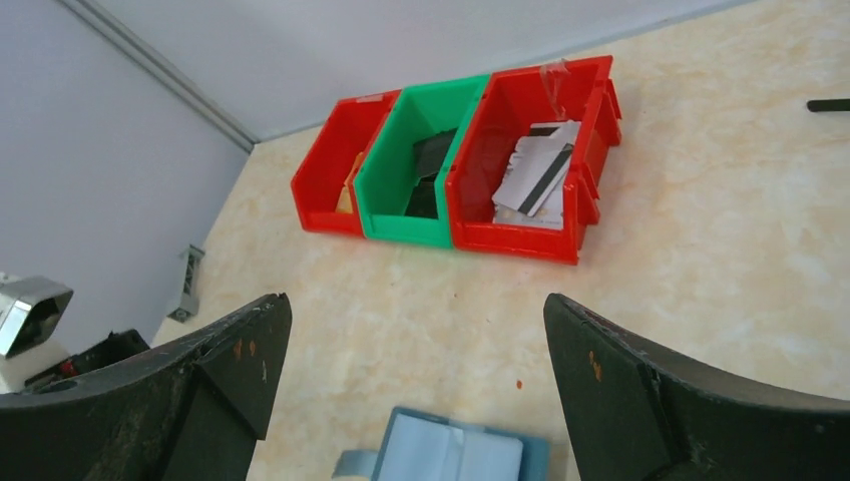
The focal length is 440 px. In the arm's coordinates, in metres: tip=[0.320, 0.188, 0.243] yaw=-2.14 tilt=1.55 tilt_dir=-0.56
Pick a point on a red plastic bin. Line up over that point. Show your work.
Red plastic bin: at (514, 105)
Going straight down, the gripper lands at: (582, 448)
Gap right in the picture ≈ 0.018 m (as if seen from straight overhead; perspective puts the point's pixel left of the landing spot)
Gap up in the picture ≈ 0.323 m
Picture right, in the arm's axes = (cos(yaw), sin(yaw)) = (cos(-2.14), sin(-2.14)) = (-0.539, -0.842)
Picture up, in the arm's axes = (-sin(yaw), cos(yaw)) = (0.842, -0.539)
Move = gap right × picture right + gap up × picture up = 0.018 × (-0.539, -0.842) + 0.323 × (0.842, -0.539) = (0.262, -0.189) m
Goal = tip + move = (0.320, 0.188) + (0.262, -0.189) = (0.582, -0.001) m
Length of the move = √(0.262² + (-0.189)²) = 0.323 m
Lined up before the move (within 0.02 m)? 0.323 ≥ 0.02, so no
